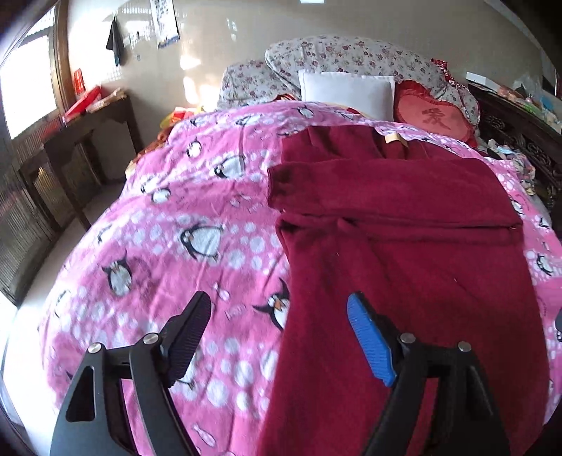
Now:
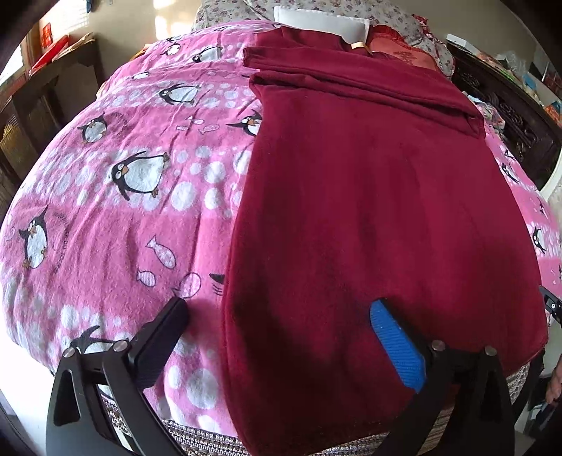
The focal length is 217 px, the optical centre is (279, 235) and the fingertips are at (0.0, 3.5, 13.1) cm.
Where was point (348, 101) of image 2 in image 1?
[383, 251]
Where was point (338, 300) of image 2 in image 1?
out of view
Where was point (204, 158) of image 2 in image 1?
[233, 353]
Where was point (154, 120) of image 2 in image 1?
[179, 282]
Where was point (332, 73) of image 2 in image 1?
[366, 210]
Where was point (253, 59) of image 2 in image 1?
[278, 198]
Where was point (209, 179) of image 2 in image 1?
[239, 382]
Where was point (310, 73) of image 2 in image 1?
[342, 215]
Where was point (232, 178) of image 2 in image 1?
[259, 382]
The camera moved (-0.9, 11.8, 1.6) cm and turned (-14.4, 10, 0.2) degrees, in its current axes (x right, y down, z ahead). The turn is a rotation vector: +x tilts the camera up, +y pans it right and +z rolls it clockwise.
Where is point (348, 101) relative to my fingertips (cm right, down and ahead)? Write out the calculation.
Same point in image 1: (383, 251)
Lens distortion: too large to triangulate
Depth by eye ≈ 20.2 cm
Right of the camera ≈ 7.8 cm
Down from the camera ≈ -15.2 cm
Offset = (right, down, depth) − fingertips = (7.8, -15.2, 20.2) − (0.0, 3.5, 13.1) = (7.8, -18.7, 7.1) cm
Is that point where the fingertips would close? no
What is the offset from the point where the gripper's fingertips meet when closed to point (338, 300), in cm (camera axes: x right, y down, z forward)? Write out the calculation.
Same point in image 1: out of view, so can't triangulate
Depth by eye ≈ 10.4 cm
Right of the camera ≈ 3.0 cm
Down from the camera ≈ 3.3 cm
Offset = (right, down, depth) − fingertips = (3.0, 3.3, 10.4) − (0.0, 3.5, 13.1) = (3.0, -0.2, -2.7) cm
Is that point where the fingertips would close? maybe
